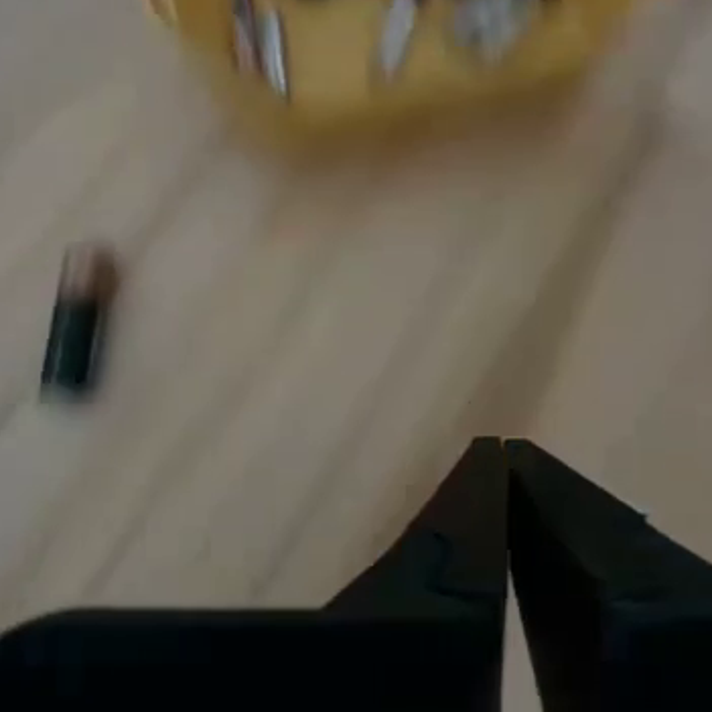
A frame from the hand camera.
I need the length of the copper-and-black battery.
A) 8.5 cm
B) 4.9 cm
B) 4.9 cm
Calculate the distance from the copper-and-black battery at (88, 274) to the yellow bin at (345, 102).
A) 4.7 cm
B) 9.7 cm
B) 9.7 cm
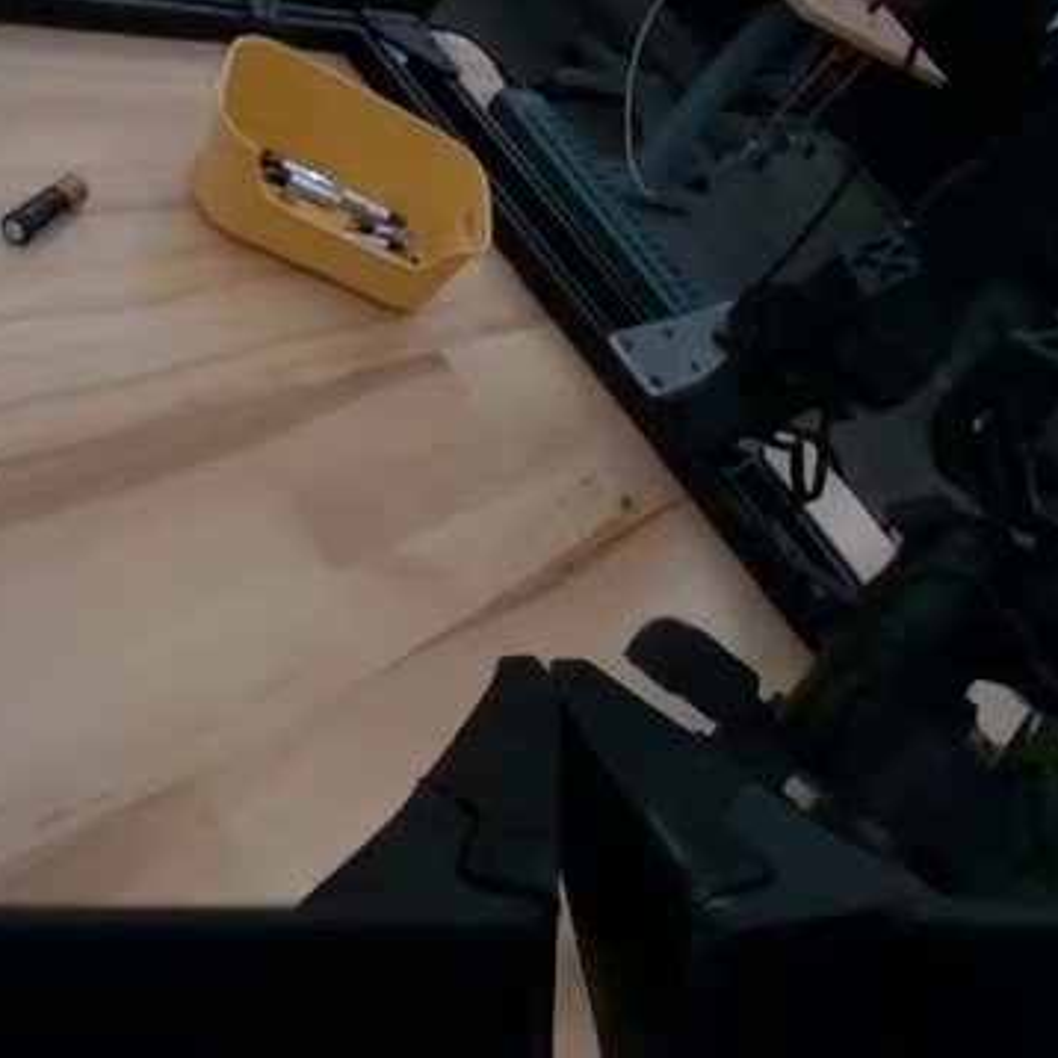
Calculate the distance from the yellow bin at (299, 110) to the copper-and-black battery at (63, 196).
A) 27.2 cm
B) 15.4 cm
B) 15.4 cm
